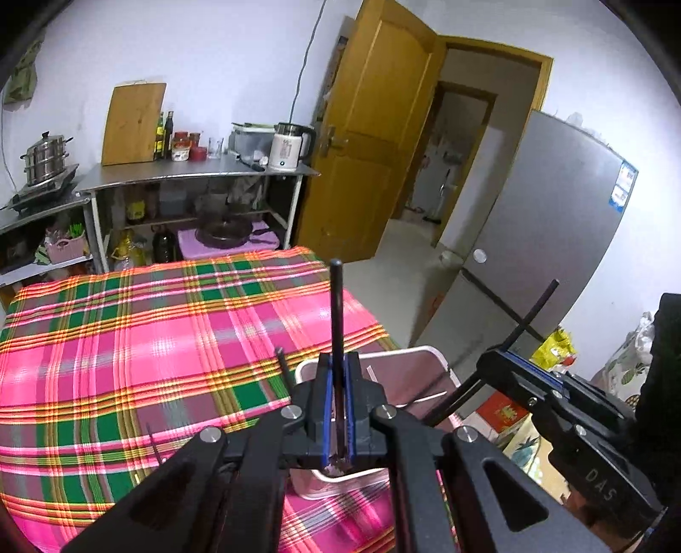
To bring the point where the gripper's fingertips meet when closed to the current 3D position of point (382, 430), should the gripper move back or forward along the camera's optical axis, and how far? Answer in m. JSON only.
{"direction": "back", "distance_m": 0.058}

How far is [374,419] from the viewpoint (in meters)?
0.075

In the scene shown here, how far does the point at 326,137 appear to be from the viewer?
1.222m

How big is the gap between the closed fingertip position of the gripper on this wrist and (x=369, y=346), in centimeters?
29.7

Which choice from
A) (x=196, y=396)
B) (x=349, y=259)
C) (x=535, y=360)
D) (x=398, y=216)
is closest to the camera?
(x=196, y=396)

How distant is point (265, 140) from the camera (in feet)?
3.808

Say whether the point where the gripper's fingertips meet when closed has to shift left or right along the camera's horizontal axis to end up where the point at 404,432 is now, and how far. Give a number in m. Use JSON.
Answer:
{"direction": "right", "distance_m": 0.020}

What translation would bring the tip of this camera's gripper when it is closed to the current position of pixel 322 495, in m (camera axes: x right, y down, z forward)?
(-0.014, 0.185, 0.091)

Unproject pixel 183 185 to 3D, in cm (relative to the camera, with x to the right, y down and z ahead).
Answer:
(-82.0, -57.3, 115.0)

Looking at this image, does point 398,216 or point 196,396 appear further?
point 398,216

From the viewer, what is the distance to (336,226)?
1.714m

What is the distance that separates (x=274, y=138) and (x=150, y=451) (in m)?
1.247

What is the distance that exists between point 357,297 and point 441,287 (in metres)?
0.906

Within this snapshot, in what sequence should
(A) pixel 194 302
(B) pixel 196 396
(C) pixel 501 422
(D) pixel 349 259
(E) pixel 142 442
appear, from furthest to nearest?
(D) pixel 349 259 > (C) pixel 501 422 > (A) pixel 194 302 > (B) pixel 196 396 > (E) pixel 142 442

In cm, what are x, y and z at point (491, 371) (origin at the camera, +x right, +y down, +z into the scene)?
(8.1, 4.1, 11.4)

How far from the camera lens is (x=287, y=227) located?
55.30 inches

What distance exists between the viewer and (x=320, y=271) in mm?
564

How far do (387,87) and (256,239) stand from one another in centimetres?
118.9

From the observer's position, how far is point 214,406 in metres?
0.273

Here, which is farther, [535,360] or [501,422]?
[501,422]

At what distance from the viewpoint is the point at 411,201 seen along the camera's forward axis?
11.008 ft

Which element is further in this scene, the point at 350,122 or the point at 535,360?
the point at 350,122

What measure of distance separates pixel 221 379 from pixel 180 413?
0.247 ft

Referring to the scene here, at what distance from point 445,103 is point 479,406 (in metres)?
3.314

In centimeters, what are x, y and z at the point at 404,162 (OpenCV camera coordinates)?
(49.8, -94.8, 170.5)

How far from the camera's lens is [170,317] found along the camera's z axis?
0.352m

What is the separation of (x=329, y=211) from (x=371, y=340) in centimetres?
130.6
